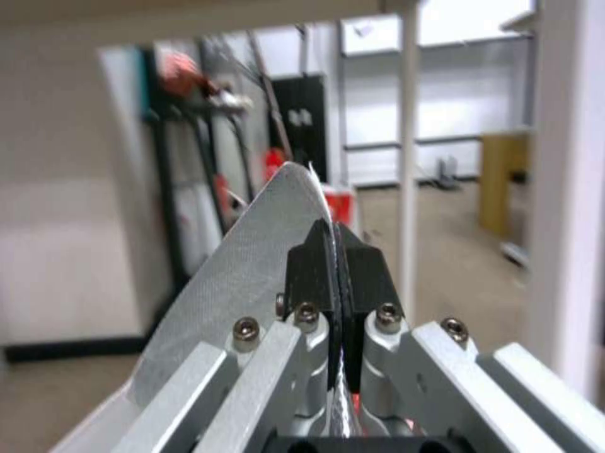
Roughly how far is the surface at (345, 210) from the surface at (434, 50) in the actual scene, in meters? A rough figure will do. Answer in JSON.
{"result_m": 1.9}

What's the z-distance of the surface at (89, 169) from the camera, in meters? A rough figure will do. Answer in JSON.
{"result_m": 0.9}

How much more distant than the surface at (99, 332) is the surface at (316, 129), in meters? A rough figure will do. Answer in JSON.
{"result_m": 1.9}

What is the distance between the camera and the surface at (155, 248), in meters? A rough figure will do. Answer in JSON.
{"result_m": 1.1}

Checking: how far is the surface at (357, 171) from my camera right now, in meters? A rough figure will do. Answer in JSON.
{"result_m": 3.0}

